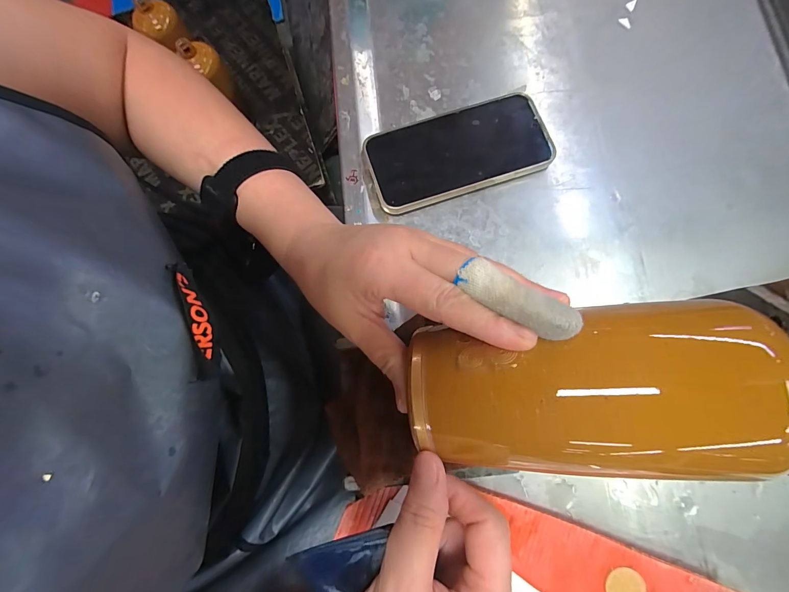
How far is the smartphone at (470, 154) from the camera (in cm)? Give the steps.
Edge pixels: (372, 179), (545, 126)
Real size across the view ≈ 15.8 cm
Size in the image = √((545 − 372)² + (179 − 126)²) = 181 px
Focal length ≈ 350 px
Distance from the camera = focal length × real size / size in the image = 350 × 15.8 / 181 = 30.6 cm
